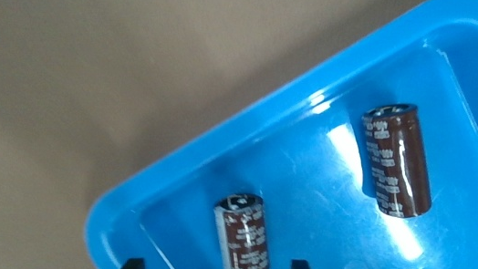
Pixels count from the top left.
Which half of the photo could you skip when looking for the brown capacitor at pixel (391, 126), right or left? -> left
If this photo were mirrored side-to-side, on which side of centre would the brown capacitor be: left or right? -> left
